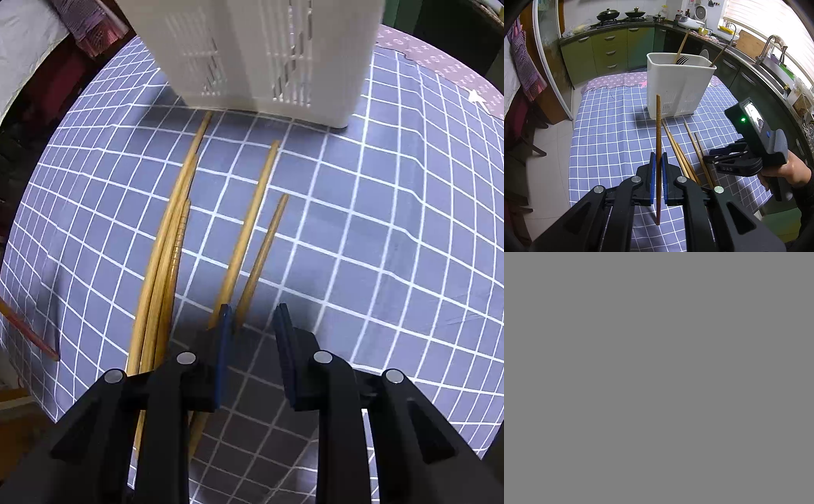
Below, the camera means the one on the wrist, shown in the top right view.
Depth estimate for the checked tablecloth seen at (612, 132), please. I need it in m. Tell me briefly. The distance from the camera to the checked tablecloth seen at (612, 132) is 0.282 metres.
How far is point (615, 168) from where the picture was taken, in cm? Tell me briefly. Point (615, 168) is at a depth of 23.3 centimetres.
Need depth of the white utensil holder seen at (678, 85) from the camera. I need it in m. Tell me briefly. Looking through the camera, the white utensil holder seen at (678, 85) is about 0.234 metres away.
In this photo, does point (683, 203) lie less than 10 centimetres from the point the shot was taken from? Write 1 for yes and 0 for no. 1
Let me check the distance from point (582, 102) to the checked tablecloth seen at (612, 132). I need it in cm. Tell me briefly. The Euclidean distance from point (582, 102) to the checked tablecloth seen at (612, 132) measures 17.2 centimetres.
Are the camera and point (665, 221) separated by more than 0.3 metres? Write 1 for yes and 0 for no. 0
